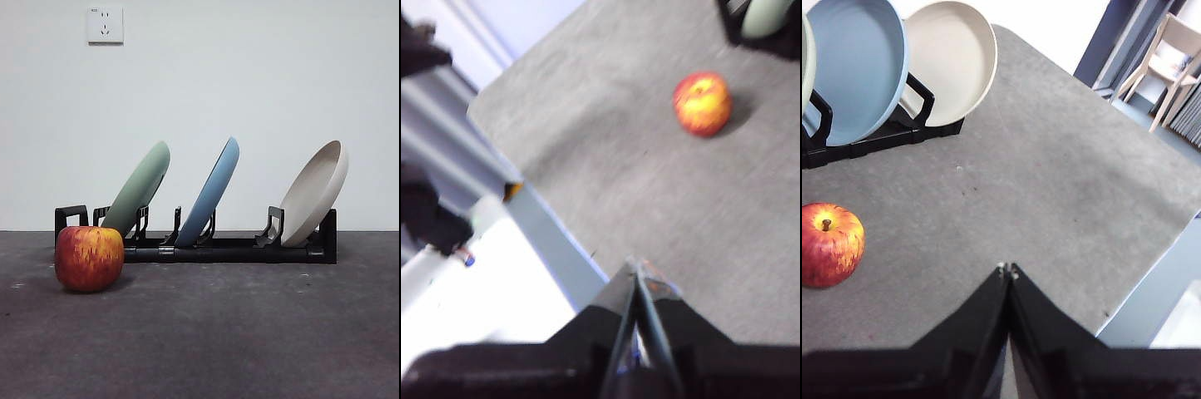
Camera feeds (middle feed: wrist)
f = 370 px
Q1. Give your best guess for how wide the apple @ column 704, row 103 is. (Unit: millimeters) Reply in plain English.
A1. About 67 mm across.

Q2. what depth is the apple @ column 704, row 103 at
(Unit: millimeters) Reply in plain English.
A2. It's 438 mm away.

